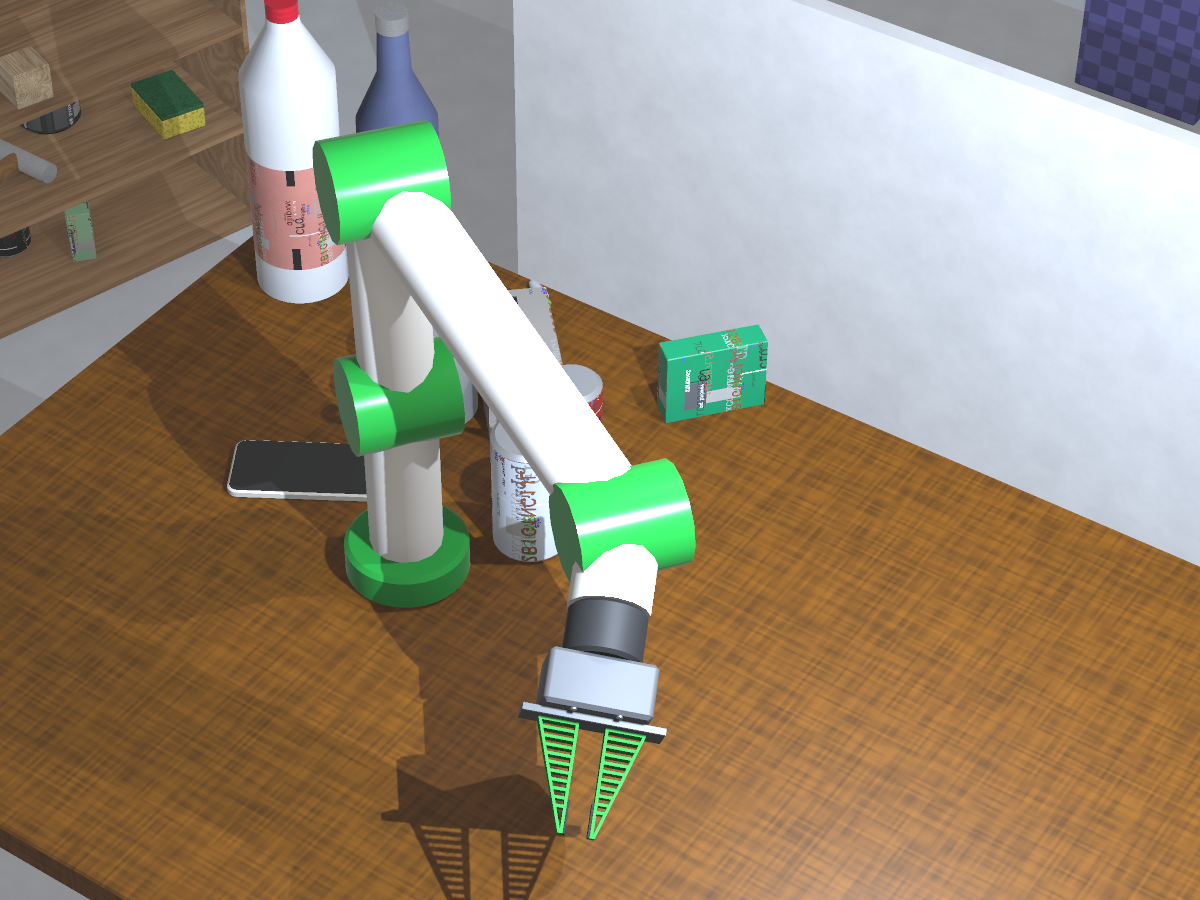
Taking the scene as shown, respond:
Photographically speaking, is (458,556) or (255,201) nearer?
(458,556)

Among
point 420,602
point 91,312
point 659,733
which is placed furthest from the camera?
point 91,312

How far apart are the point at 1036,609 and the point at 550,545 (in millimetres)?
416

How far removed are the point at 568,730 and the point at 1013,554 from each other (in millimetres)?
567

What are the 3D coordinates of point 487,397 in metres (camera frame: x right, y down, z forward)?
(-0.085, -0.039, 2.180)

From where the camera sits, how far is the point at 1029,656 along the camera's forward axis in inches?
94.80

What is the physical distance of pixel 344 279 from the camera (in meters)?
2.77

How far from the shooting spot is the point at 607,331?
2.72 meters

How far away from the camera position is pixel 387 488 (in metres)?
2.38

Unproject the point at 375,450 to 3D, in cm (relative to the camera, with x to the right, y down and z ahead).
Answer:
(-18.1, 0.0, 234.2)

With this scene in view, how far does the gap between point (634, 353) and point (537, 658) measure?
1.327 feet

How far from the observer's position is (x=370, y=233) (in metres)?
2.22

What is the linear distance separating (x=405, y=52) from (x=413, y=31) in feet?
5.66

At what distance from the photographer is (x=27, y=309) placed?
3.80 m

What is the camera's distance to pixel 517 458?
2.41 m

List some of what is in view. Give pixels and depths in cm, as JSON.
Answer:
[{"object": "box", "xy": [712, 373], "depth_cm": 260.2}]

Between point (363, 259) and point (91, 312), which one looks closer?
point (363, 259)

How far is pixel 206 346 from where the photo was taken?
2705mm
